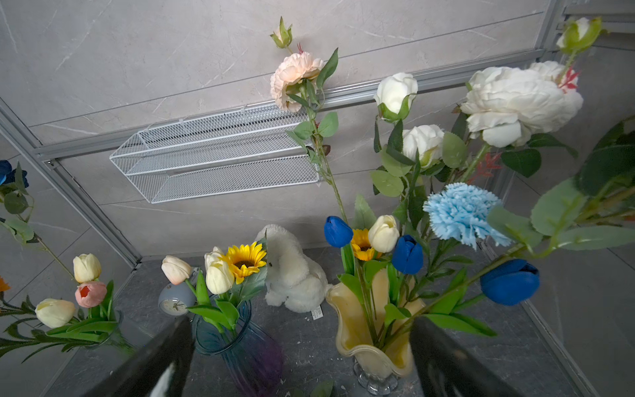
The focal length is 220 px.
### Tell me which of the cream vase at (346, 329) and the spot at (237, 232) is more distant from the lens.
the spot at (237, 232)

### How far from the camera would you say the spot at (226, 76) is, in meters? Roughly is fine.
0.47 m

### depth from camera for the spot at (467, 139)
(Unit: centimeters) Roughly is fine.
27 cm

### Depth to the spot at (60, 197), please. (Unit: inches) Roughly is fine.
26 in

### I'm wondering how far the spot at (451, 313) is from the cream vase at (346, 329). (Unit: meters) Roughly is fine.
0.13 m

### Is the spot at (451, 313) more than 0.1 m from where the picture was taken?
yep

